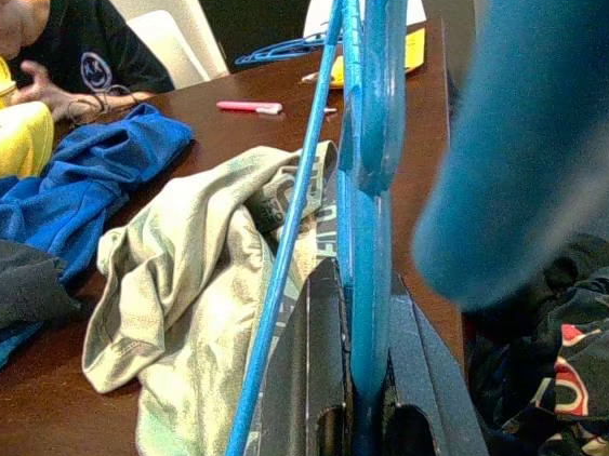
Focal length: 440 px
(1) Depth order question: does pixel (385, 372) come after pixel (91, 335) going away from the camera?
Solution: no
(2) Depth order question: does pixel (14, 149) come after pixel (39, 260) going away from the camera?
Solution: yes
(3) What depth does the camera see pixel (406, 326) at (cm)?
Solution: Measured from the camera, pixel (406, 326) is 8.0 centimetres away.
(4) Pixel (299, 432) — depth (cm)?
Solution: Seen from the camera, pixel (299, 432) lies at a depth of 6.6 centimetres.
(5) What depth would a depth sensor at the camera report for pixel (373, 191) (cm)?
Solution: The estimated depth of pixel (373, 191) from the camera is 6.4 centimetres.
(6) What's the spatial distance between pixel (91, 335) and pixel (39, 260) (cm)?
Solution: The Euclidean distance from pixel (91, 335) to pixel (39, 260) measures 8.4 centimetres.
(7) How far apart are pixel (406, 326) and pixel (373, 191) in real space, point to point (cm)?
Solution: The vector from pixel (406, 326) to pixel (373, 191) has a length of 2.9 centimetres.
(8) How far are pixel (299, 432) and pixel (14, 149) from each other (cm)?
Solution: The Euclidean distance from pixel (299, 432) to pixel (14, 149) measures 46.2 centimetres.
